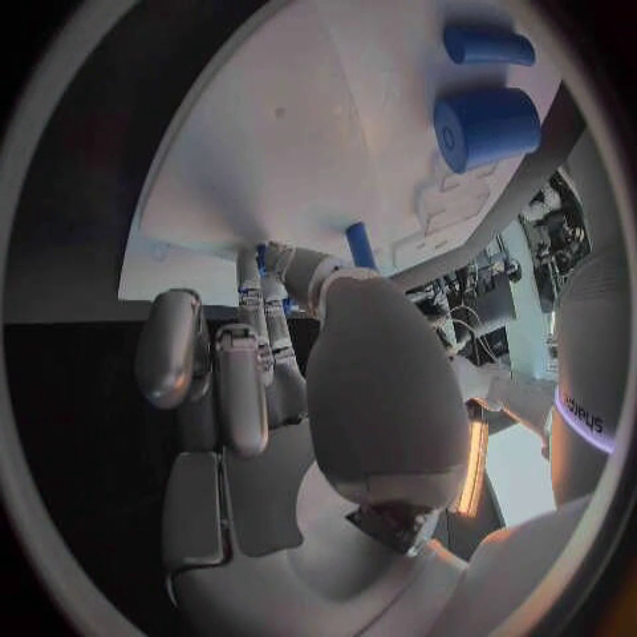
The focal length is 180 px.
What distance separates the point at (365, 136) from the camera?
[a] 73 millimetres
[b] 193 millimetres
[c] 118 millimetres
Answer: [a]
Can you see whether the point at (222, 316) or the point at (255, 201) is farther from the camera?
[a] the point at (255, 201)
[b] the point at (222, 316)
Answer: [b]
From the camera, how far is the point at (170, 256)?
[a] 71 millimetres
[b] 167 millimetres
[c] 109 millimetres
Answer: [c]
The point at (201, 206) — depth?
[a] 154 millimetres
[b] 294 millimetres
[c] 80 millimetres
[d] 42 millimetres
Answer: [c]
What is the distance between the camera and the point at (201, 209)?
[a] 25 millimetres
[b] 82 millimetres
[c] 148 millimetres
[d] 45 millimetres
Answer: [b]
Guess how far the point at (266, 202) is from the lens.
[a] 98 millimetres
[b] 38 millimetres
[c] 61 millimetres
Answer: [a]
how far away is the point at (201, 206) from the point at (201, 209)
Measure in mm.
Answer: 2 millimetres
